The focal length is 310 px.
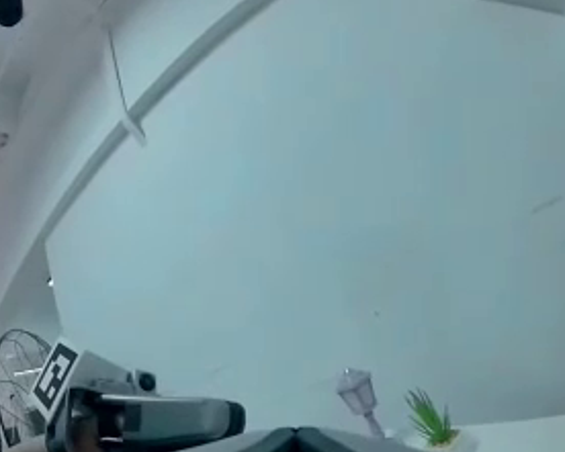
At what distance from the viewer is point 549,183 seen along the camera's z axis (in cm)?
53.0

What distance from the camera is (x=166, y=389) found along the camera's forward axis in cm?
99.6

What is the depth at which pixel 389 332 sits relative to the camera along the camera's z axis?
0.662 metres

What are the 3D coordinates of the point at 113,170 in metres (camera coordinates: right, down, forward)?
(-0.726, -0.248, 1.262)

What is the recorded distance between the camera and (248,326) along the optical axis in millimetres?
850

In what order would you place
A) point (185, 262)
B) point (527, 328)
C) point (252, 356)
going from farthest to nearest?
point (185, 262), point (252, 356), point (527, 328)

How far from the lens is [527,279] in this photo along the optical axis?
20.98 inches

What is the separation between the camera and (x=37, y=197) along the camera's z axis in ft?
5.227

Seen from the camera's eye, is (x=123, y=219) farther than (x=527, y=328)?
Yes

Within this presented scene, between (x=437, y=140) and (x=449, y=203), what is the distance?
15.2 centimetres

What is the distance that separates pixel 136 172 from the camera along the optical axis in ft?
3.864

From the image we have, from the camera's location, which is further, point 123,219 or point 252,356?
point 123,219

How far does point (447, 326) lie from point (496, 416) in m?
0.243

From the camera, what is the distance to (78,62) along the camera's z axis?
1.534 metres

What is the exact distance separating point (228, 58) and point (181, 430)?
3.610 ft

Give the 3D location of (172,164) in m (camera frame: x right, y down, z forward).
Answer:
(-0.386, -0.220, 1.071)

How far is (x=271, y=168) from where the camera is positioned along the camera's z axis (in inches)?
34.18

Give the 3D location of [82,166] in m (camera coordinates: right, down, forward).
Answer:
(-0.915, -0.288, 1.307)

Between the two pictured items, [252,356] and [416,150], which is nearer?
[416,150]

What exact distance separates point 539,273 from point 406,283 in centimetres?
29.3

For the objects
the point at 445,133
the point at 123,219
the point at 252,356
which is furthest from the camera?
the point at 123,219

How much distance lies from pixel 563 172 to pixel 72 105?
205.5 centimetres

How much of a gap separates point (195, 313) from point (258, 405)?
0.350m
